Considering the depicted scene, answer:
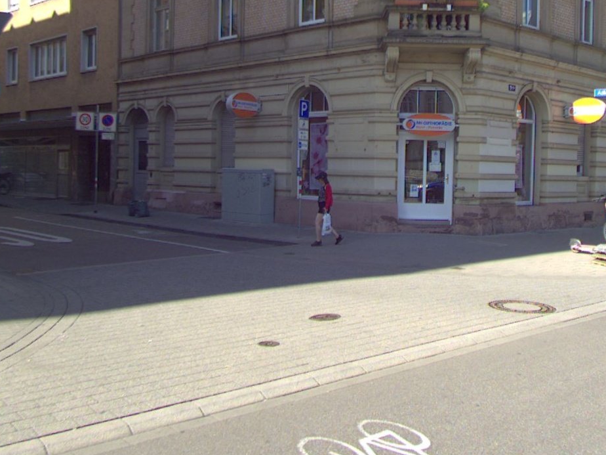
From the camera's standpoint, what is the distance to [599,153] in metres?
19.6

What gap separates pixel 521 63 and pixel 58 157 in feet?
62.0

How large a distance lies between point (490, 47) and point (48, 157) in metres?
19.3

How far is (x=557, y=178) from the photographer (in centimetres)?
1812

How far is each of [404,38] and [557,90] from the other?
18.7 feet

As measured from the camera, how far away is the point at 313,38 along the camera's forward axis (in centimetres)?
1732

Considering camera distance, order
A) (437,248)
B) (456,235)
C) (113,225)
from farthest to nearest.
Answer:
(113,225), (456,235), (437,248)

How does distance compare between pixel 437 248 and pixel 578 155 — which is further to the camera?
pixel 578 155

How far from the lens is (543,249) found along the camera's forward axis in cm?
1338

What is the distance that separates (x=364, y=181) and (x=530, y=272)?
6.45 metres

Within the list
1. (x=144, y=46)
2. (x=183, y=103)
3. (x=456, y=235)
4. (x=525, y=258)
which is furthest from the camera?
(x=144, y=46)

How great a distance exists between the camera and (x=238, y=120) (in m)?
19.4

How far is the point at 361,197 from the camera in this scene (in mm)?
16483

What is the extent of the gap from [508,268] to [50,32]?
23087mm

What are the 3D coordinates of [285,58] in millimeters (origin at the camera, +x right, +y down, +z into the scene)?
(-489, -4528, 17818)

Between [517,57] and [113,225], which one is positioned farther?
[113,225]

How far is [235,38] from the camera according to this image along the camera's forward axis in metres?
19.3

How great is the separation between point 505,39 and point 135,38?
13.2 metres

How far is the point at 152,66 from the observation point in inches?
880

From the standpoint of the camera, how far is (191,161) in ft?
69.3

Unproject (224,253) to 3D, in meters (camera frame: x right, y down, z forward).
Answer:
(-1.49, 0.47, 12.56)

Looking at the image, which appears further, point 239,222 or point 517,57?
point 239,222

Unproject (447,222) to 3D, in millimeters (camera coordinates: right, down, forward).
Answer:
(3660, -142, 16446)
